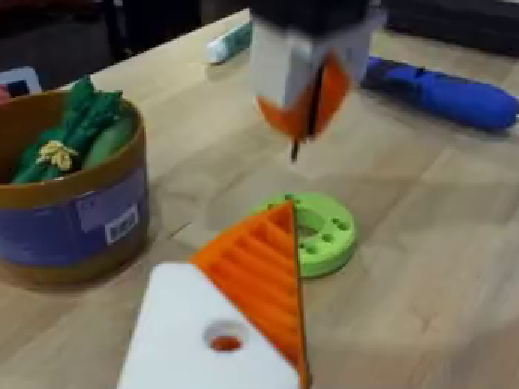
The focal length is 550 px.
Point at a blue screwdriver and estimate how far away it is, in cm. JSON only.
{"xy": [465, 101], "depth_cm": 57.7}
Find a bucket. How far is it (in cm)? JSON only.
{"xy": [62, 227], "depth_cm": 36.0}
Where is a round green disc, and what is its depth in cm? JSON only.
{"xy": [324, 220], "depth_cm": 43.2}
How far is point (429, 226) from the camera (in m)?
0.460
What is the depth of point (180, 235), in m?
0.451
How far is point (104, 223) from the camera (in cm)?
37.6
